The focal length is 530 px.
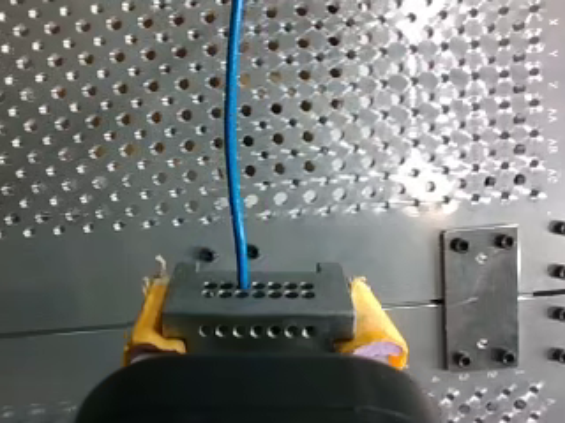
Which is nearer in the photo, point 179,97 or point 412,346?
point 179,97

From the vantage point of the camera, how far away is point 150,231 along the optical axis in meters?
0.35

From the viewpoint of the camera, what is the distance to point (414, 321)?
373 mm

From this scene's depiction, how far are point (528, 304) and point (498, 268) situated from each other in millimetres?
36

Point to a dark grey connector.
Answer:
(256, 298)

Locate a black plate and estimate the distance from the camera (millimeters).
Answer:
[481, 295], 370 millimeters

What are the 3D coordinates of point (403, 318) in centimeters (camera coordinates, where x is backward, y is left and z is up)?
(-37.2, -8.3, -7.4)

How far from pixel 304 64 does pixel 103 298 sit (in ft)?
0.68

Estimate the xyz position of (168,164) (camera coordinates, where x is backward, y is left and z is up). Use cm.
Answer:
(-35.1, 7.6, 3.1)

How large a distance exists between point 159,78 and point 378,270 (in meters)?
0.20

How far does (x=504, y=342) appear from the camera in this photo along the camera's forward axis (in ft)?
1.23

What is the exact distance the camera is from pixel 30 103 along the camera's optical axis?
340 mm

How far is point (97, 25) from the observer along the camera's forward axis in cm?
33.9

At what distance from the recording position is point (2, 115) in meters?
0.34

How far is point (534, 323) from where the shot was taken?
37.9cm

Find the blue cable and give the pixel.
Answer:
[230,133]

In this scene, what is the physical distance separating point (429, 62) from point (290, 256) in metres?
0.16

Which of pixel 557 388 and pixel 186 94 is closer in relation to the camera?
pixel 186 94

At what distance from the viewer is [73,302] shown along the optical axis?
1.164 feet
